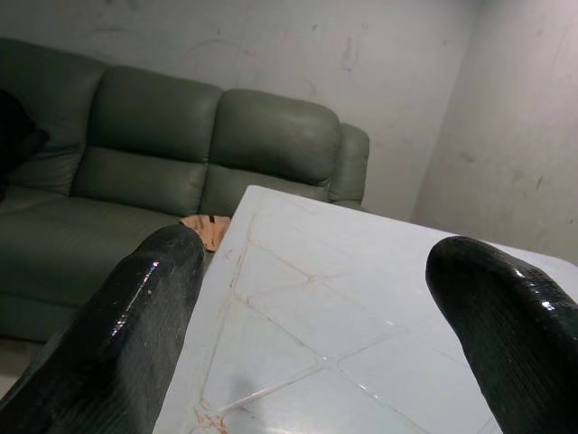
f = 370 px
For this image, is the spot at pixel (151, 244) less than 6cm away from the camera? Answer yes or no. no
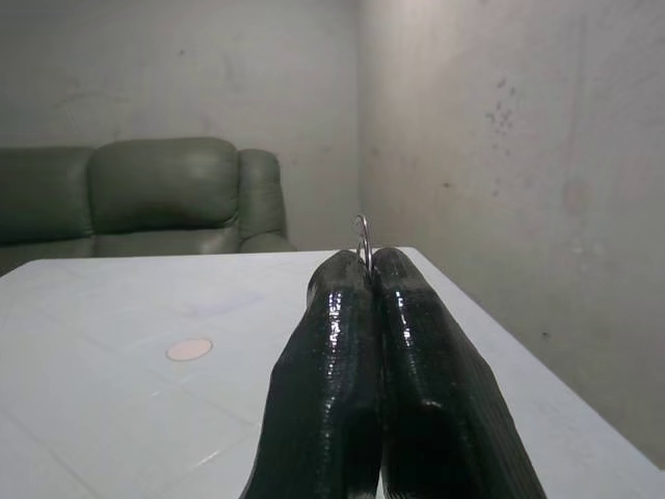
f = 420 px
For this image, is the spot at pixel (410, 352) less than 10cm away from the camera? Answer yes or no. yes
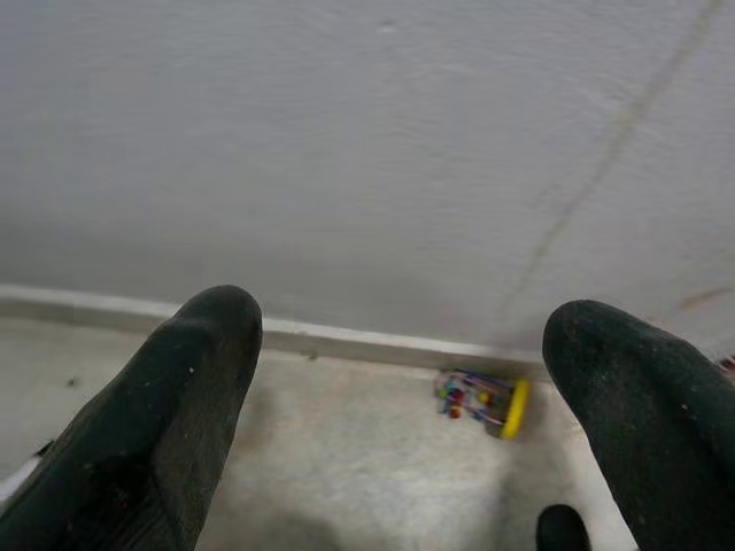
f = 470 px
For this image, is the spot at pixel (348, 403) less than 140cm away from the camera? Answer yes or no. yes
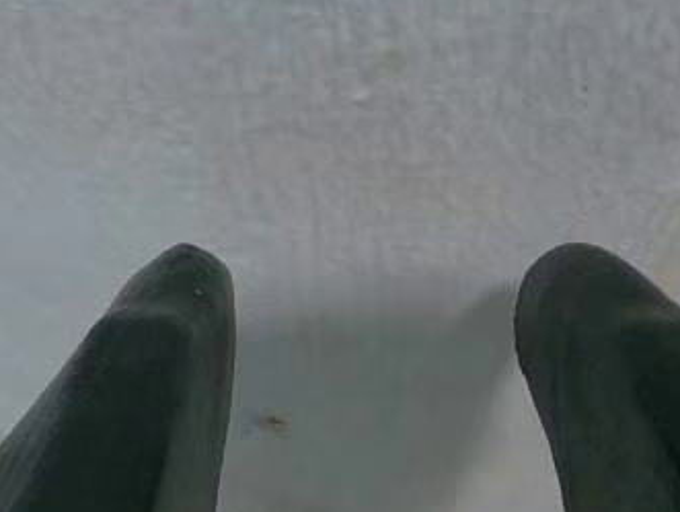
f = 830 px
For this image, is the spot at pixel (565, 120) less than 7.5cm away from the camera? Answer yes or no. no
